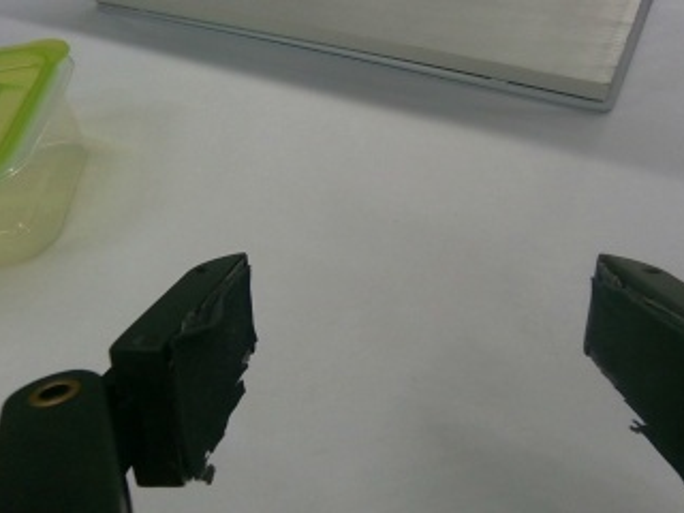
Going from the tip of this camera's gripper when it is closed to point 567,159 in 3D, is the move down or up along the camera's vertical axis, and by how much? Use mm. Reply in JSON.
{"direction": "up", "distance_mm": 52}

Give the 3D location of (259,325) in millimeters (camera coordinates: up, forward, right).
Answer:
(-26, 177, -30)

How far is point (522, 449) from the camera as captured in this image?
0.136m

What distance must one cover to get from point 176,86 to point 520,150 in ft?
0.688

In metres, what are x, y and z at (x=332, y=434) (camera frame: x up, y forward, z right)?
(-0.057, 0.148, -0.003)

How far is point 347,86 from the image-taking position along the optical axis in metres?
0.270

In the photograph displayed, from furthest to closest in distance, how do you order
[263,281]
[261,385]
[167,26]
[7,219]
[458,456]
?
[167,26] > [7,219] > [263,281] > [261,385] > [458,456]

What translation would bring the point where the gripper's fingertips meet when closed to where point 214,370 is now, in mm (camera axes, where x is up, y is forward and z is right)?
(-13, -31, -39)

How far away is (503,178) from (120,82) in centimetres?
24.8

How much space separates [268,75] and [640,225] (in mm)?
222

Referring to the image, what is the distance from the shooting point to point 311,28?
0.293 m

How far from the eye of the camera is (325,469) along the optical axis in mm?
142

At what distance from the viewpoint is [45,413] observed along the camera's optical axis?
6.3 centimetres

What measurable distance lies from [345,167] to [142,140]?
0.118 meters

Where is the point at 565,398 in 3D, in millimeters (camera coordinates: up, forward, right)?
(-46, 143, 71)

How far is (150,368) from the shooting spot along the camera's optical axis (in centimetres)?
6.7

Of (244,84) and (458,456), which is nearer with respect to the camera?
(458,456)

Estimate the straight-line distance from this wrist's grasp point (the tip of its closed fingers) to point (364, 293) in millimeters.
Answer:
69

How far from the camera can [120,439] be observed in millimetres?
68

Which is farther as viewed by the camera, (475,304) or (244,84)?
(244,84)

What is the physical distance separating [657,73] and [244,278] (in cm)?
26.4

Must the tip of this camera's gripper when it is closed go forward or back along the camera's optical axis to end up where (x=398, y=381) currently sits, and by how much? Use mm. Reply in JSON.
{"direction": "forward", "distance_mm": 44}

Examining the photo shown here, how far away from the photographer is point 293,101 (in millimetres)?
268

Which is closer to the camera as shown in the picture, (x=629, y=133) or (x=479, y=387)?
(x=479, y=387)

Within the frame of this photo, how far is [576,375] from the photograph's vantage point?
0.147 m

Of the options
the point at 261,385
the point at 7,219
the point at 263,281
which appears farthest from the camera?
the point at 7,219

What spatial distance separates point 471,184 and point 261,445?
13.8cm
